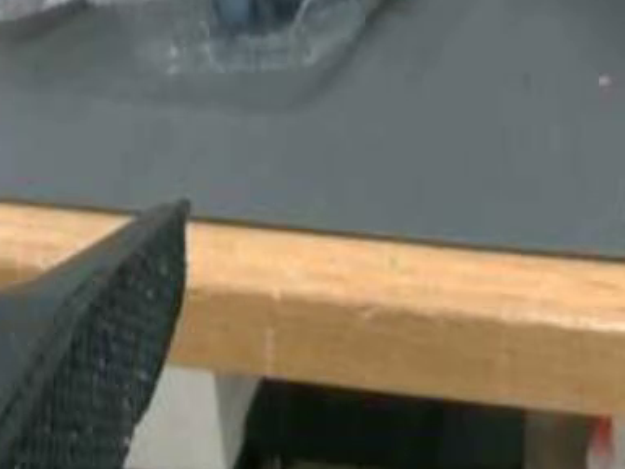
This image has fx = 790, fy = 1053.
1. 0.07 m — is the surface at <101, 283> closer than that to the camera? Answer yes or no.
No.
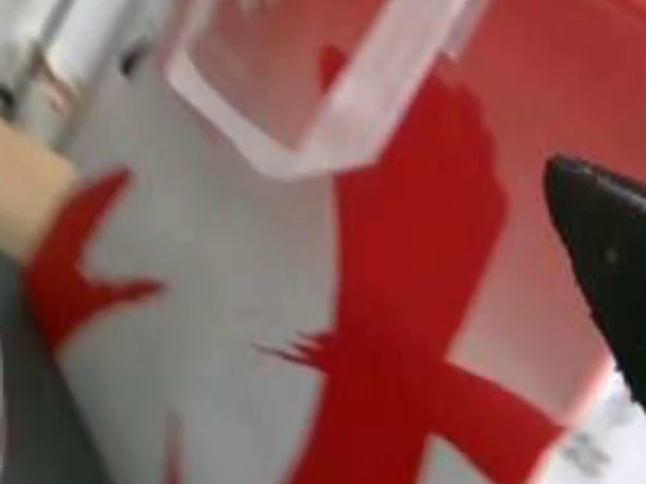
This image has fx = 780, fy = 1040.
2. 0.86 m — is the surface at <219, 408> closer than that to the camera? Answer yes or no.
Yes.
